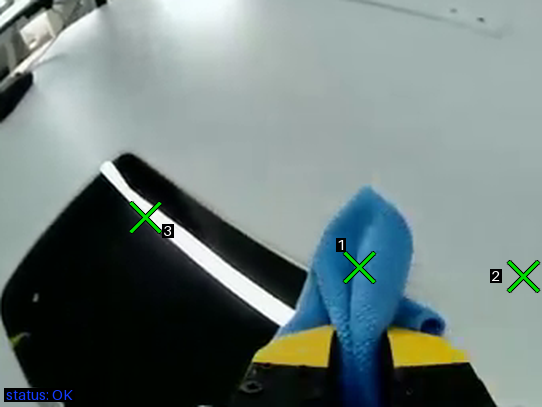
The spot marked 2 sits 12.4 centimetres from the camera.
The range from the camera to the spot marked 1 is 11.4 centimetres.
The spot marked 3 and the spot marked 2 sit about 20.2 centimetres from each other.
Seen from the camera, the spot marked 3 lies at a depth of 18.7 centimetres.
